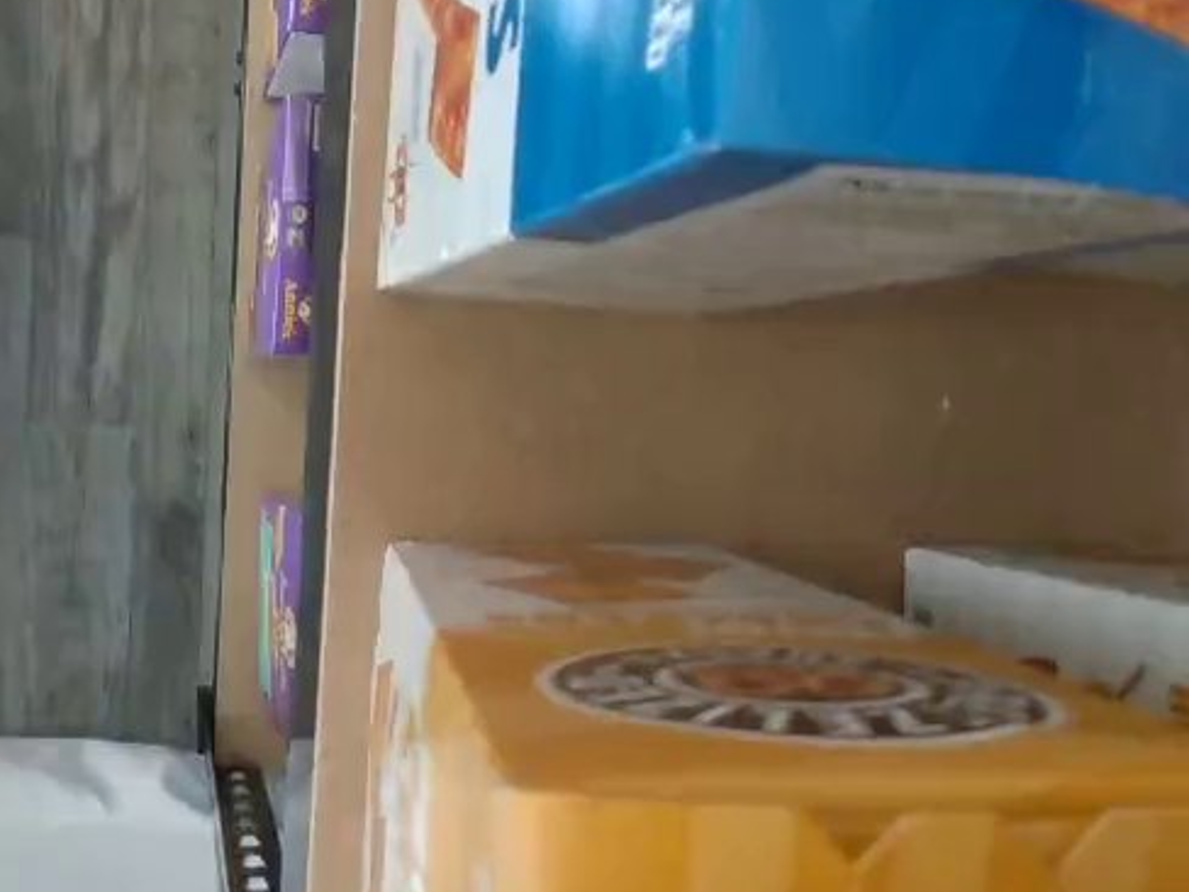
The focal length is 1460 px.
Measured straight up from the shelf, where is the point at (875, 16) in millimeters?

212 millimeters

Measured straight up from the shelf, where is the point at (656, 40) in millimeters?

188 millimeters

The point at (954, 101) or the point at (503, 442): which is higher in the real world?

the point at (954, 101)

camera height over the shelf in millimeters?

324 millimeters

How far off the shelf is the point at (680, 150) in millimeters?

199 millimeters

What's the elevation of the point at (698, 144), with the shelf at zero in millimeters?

204 millimeters

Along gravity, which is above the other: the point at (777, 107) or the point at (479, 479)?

the point at (777, 107)

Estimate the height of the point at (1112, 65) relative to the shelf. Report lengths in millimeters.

215 millimeters

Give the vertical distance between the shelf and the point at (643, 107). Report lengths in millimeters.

187 millimeters

